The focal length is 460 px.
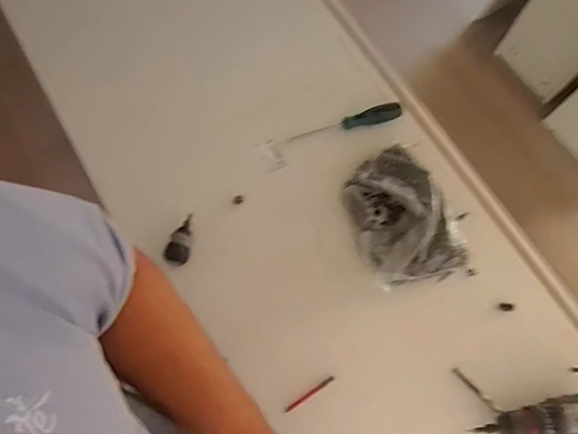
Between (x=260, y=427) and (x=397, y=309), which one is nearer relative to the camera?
(x=260, y=427)

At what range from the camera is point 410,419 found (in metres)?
0.676

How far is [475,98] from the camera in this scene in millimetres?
2101

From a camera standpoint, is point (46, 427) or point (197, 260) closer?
point (46, 427)

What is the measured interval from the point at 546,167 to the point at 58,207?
7.588 ft

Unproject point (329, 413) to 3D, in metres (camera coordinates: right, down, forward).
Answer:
(0.061, 0.293, 0.681)

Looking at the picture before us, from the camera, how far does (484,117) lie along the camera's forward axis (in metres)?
2.163

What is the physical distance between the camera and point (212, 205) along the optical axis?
0.770m

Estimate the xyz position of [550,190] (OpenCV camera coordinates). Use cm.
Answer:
(126.5, -12.8, 219.9)

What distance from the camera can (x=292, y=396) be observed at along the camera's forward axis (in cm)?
68.6

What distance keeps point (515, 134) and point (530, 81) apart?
398 millimetres

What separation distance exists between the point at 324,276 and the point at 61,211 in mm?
456

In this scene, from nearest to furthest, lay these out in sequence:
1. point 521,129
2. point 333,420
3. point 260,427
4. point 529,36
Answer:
point 260,427 < point 333,420 < point 529,36 < point 521,129

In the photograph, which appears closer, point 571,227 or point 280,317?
point 280,317

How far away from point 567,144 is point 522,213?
2.106 feet

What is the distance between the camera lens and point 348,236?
2.393 feet

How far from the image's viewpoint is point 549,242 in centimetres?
224.7

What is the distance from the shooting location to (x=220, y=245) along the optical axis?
733mm

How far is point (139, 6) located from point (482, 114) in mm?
1651

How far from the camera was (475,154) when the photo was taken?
227.8cm

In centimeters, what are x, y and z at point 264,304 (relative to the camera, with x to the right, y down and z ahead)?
(-3.9, 13.7, 71.4)

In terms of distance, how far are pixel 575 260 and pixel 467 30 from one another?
120.5 centimetres

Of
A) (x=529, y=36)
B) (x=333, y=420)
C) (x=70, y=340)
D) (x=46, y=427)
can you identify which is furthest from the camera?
(x=529, y=36)
